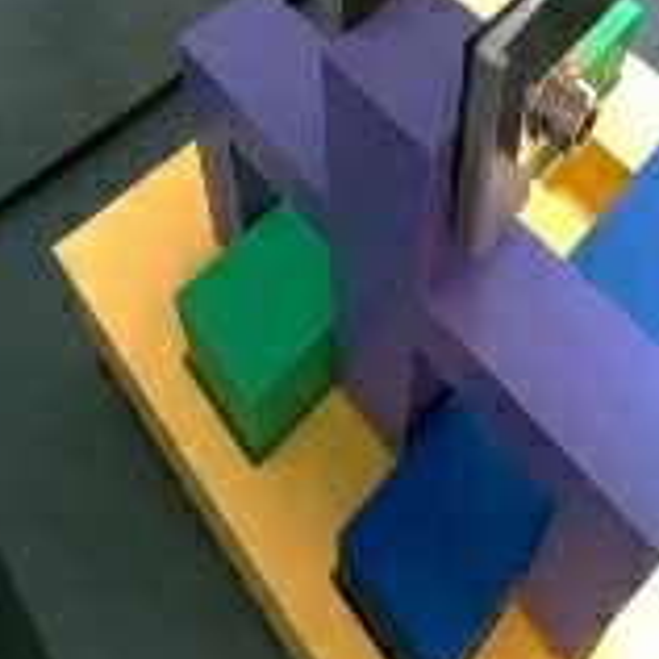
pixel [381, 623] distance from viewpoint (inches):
6.9
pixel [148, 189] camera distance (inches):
9.8
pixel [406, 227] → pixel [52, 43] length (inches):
9.7
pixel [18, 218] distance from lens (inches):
12.3
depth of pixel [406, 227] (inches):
5.2
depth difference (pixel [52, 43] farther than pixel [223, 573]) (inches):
2.7
